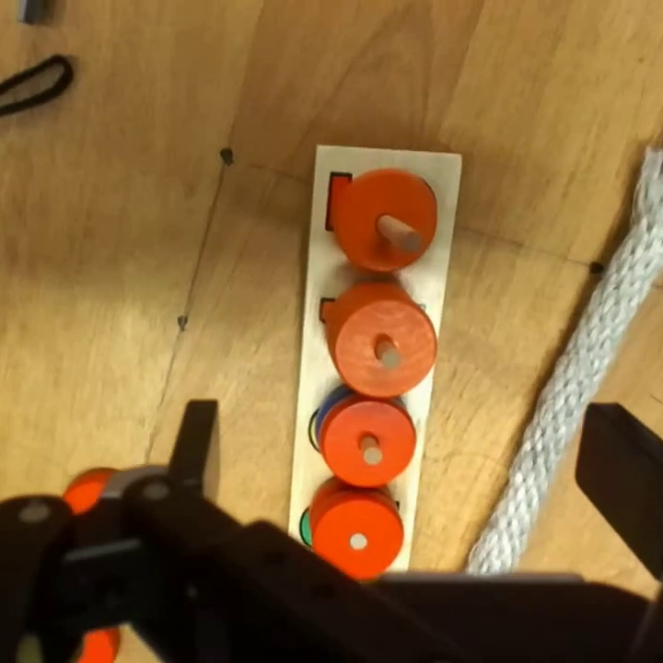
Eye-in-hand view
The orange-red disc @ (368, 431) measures 36 millimetres across.
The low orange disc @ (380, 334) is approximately 36 millimetres in width.
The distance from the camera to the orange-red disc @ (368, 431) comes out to 251 millimetres.
